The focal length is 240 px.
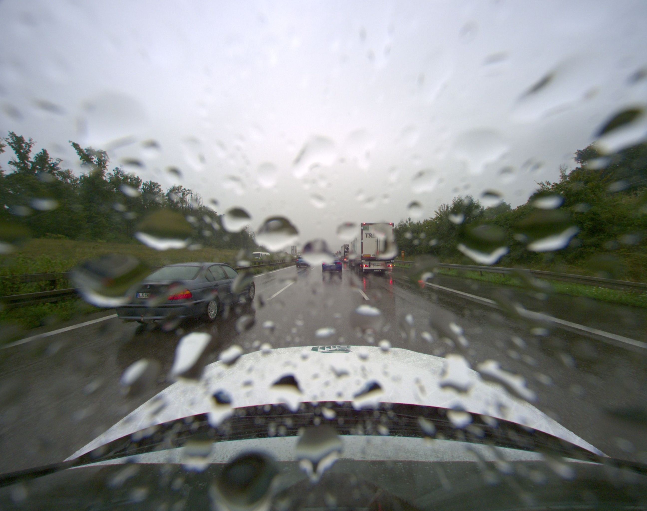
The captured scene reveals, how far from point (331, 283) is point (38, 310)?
1632 centimetres

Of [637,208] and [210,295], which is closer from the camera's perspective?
[210,295]

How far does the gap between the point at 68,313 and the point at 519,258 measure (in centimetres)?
2194

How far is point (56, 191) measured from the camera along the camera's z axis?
54659 millimetres

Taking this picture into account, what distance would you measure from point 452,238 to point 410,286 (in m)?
11.0

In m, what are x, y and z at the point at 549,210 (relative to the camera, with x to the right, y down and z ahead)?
(12.44, -2.41, 13.61)

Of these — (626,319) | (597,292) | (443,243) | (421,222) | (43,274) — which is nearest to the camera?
(43,274)

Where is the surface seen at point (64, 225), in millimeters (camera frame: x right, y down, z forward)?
(-46858, -5070, 43025)

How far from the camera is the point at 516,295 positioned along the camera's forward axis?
12.1 m

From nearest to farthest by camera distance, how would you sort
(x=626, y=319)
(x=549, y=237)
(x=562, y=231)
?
(x=626, y=319) → (x=562, y=231) → (x=549, y=237)

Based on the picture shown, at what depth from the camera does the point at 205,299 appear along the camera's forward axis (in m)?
5.37

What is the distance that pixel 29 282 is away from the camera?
19.3 ft

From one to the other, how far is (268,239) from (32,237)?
37202 mm

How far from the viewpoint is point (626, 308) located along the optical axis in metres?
7.18

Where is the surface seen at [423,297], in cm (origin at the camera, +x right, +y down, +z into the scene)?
(334, 150, 841)

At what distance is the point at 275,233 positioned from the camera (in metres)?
52.6

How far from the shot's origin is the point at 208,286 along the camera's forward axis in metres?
5.62

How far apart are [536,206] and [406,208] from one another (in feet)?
26.0

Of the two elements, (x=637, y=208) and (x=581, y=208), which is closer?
(x=637, y=208)

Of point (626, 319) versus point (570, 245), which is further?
point (570, 245)

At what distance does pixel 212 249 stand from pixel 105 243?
3737 centimetres

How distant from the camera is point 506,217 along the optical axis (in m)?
18.7

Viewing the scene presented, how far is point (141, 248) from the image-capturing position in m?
47.8
